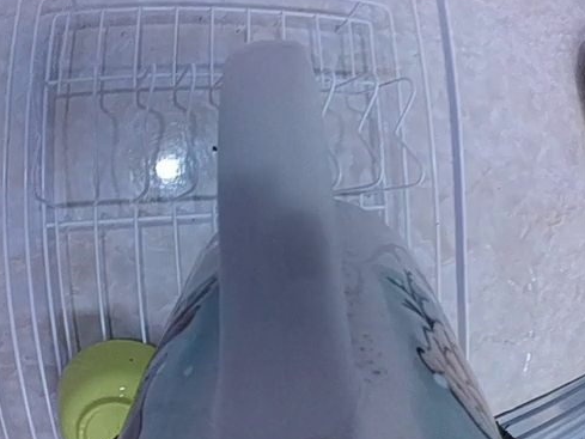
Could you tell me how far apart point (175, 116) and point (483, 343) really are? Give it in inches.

Approx. 15 in

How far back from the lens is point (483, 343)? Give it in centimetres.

Approx. 40 cm

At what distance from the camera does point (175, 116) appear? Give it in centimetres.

Approx. 33 cm

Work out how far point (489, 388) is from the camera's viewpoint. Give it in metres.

Approx. 0.41 m

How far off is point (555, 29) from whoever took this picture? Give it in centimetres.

Approx. 45 cm

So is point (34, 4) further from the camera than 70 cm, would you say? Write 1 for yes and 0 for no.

0

